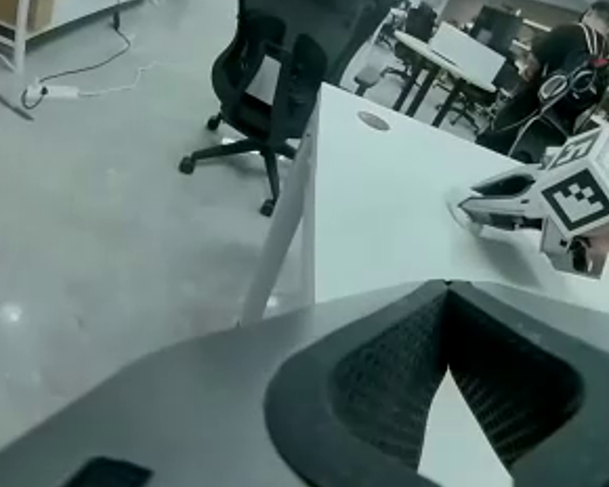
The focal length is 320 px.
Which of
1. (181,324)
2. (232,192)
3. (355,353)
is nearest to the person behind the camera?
(355,353)

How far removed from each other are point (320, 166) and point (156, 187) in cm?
113.2

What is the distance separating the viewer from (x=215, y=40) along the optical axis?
2506 millimetres

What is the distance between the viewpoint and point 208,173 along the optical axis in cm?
145.3

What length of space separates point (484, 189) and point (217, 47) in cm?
274.8

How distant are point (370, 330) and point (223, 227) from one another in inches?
49.19

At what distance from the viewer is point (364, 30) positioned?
76.8 centimetres

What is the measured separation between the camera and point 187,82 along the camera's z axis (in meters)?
1.878

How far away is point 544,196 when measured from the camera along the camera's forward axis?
0.228 meters

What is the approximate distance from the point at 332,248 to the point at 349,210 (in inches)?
2.23

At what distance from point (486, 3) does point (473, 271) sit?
5.409 meters

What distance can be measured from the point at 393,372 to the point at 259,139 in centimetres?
114.8

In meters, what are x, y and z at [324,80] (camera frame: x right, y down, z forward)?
(0.037, -0.522, 0.975)

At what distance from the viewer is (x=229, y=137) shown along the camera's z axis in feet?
5.507

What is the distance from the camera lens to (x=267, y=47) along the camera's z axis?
0.926 meters

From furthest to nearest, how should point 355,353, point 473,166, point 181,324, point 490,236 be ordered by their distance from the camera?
point 181,324
point 473,166
point 490,236
point 355,353

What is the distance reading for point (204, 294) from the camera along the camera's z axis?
1094 millimetres

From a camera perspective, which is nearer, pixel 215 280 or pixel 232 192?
pixel 215 280

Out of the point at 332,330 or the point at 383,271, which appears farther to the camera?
the point at 383,271

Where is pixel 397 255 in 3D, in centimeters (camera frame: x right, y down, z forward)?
(8.0, 1.3, 28.3)

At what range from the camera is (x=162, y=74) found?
1847 mm

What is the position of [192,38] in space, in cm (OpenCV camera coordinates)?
(-103.5, -152.9, 235.4)

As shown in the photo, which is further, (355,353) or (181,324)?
(181,324)
